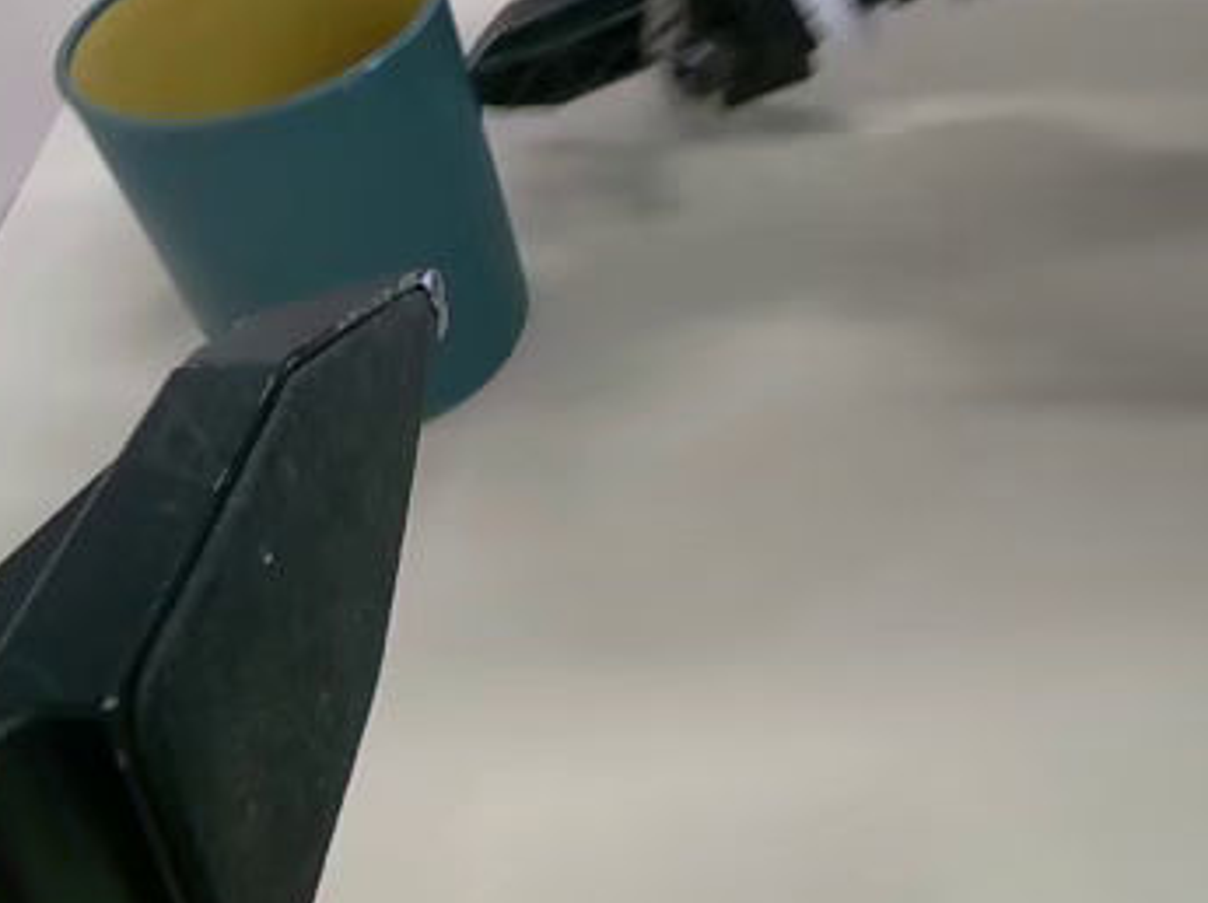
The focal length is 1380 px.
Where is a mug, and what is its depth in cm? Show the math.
Pixel: (288, 166)
Edge pixels: (144, 225), (482, 133)
Size in the image = √((482 − 144)² + (225 − 133)²) = 350 px
Physical size ≈ 7.7 cm
Depth = focal length × physical size ÷ size in the image = 1380 × 7.7 ÷ 350 = 30.4 cm
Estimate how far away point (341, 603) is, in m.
0.082
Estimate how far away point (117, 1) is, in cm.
31.0
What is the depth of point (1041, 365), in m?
0.326
